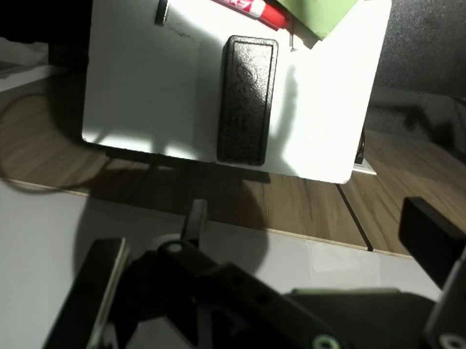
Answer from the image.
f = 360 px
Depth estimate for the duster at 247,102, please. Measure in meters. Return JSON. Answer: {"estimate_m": 0.380}
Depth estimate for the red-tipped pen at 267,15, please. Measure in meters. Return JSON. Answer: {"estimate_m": 0.350}
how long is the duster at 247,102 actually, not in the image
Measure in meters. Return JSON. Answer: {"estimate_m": 0.132}
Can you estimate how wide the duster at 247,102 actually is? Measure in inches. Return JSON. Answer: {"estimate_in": 2.1}
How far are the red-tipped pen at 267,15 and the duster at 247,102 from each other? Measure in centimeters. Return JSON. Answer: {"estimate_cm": 8.7}
